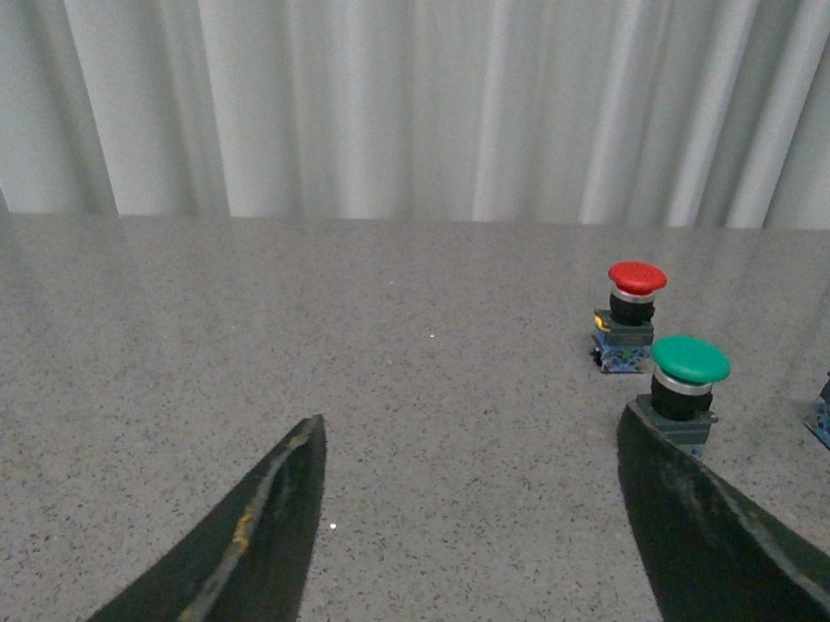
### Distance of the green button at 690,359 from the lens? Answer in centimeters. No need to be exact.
26 cm

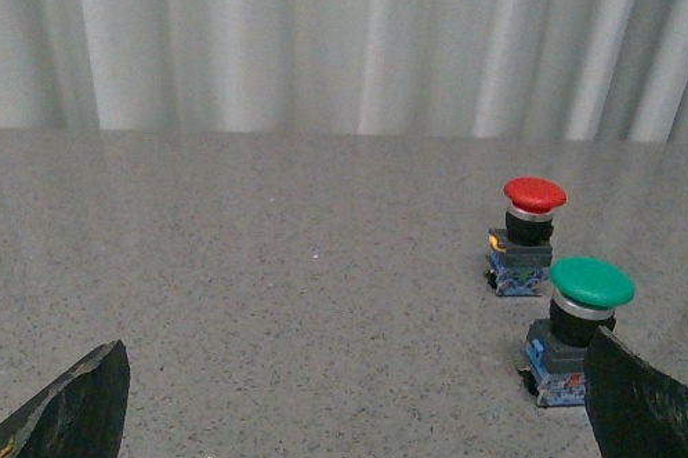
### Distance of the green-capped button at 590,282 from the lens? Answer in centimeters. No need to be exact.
26 cm

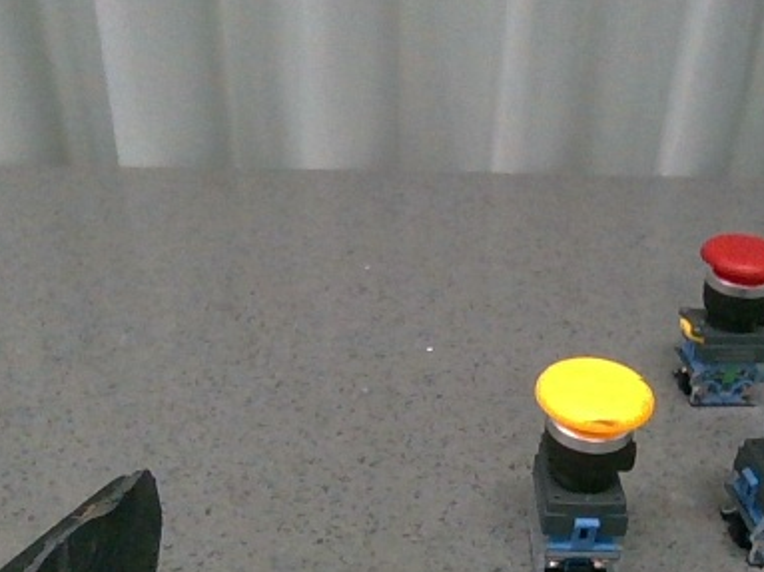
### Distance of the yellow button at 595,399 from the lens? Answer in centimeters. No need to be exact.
26 cm

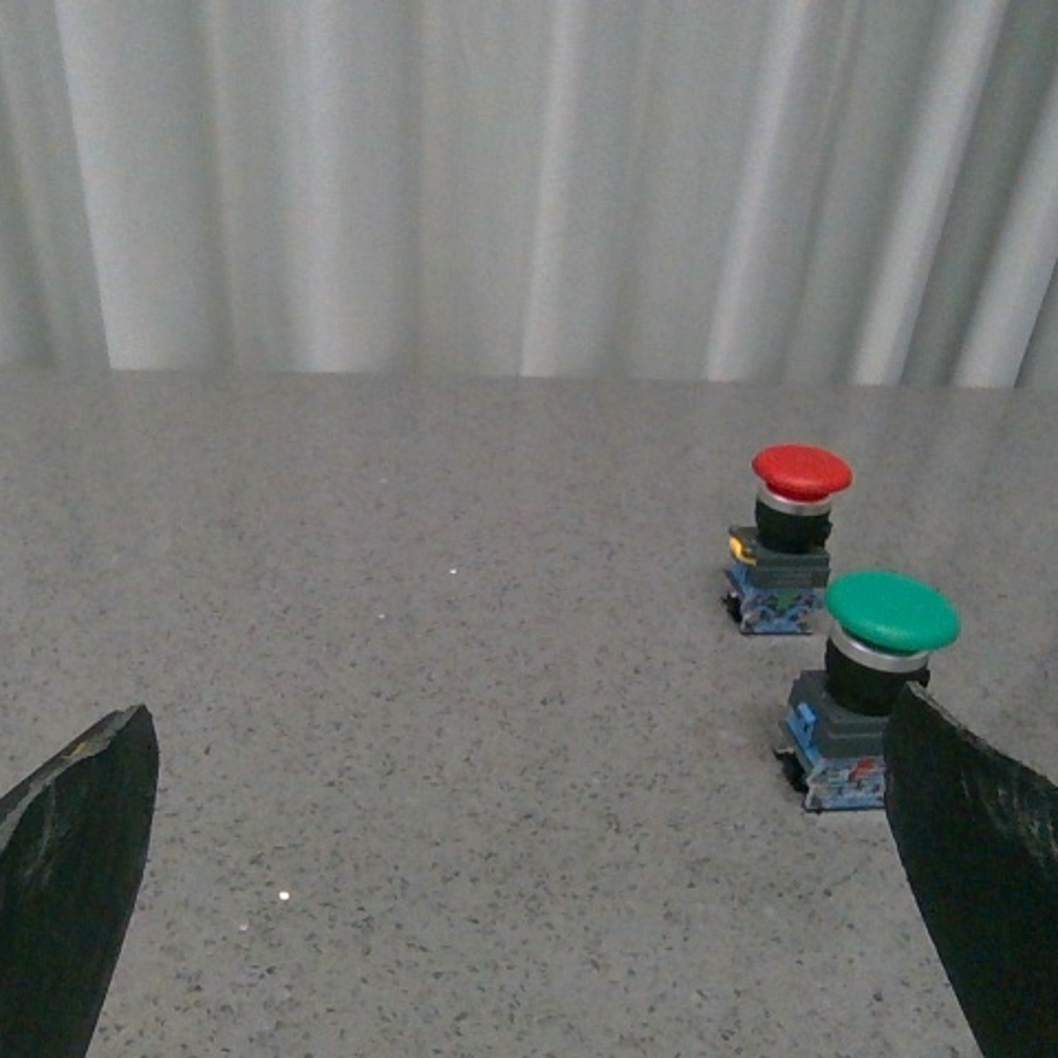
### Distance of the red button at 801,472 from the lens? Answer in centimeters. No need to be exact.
35 cm

